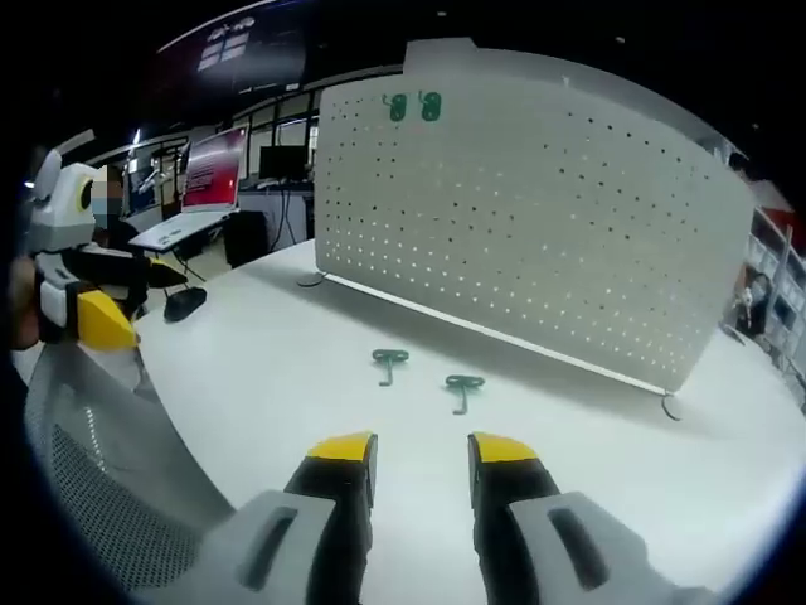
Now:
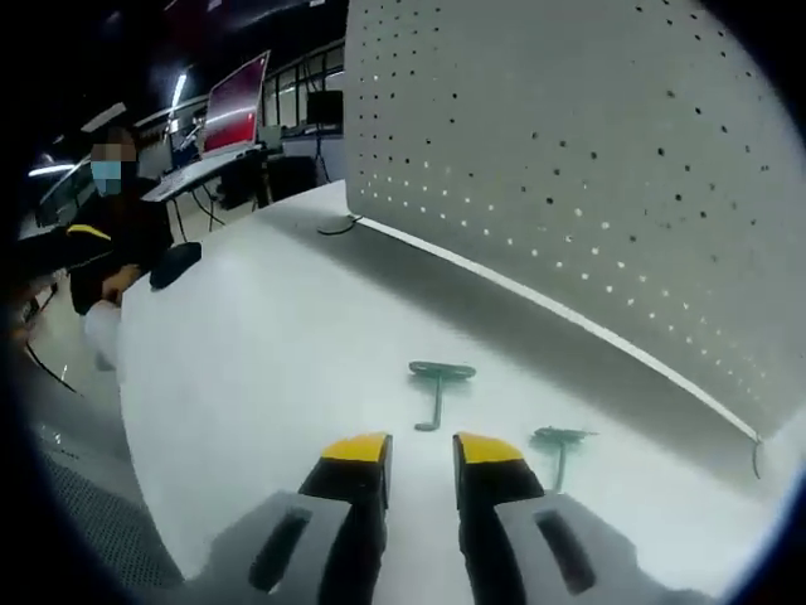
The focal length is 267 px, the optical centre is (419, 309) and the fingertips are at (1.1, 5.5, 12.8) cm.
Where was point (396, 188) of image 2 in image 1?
[354, 254]
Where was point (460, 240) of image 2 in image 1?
[409, 291]
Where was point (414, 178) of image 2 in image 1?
[369, 248]
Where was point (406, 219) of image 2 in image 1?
[364, 276]
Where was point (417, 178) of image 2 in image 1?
[371, 248]
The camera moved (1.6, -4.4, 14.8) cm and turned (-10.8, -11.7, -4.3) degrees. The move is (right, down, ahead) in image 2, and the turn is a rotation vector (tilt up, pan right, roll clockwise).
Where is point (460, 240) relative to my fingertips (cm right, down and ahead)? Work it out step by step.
Same point in image 1: (409, 291)
Lens distortion: small
Without the rotation = (409, 291) rotated by (10.8, 11.7, 4.3) degrees = (468, 240)
Parallax in x = 468 - 460 = 8 px, too small to triangulate
Depth: about 27.3 cm
Right of the camera: about 4.4 cm
Down from the camera: about -7.3 cm
Offset = (right, down, depth) - fingertips = (4.4, -7.3, 27.3) - (1.1, 5.5, 12.8) = (3.3, -12.8, 14.5) cm
Would the fingertips close on that exact spot? no
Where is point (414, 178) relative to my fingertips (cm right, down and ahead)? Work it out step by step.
Same point in image 1: (369, 248)
Lens distortion: too large to triangulate
Depth: about 26.5 cm
Right of the camera: about -0.5 cm
Down from the camera: about -14.3 cm
Offset = (right, down, depth) - fingertips = (-0.5, -14.3, 26.5) - (1.1, 5.5, 12.8) = (-1.6, -19.8, 13.7) cm
Would the fingertips close on that exact spot? no
